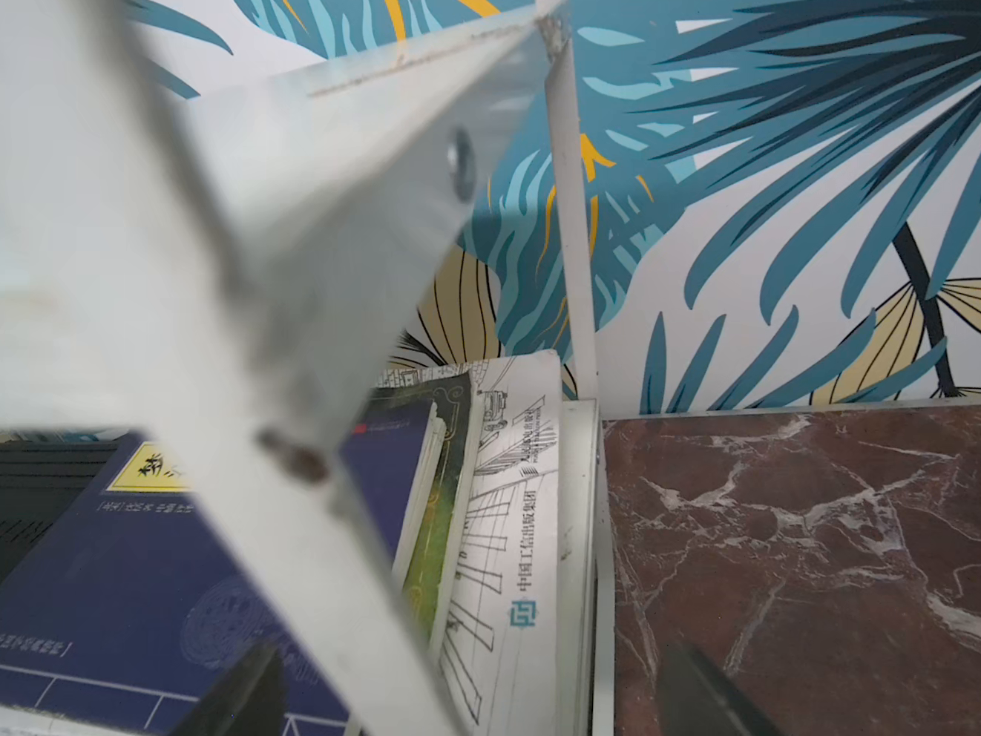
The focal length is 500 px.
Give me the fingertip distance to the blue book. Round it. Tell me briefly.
Estimated at 17 cm.

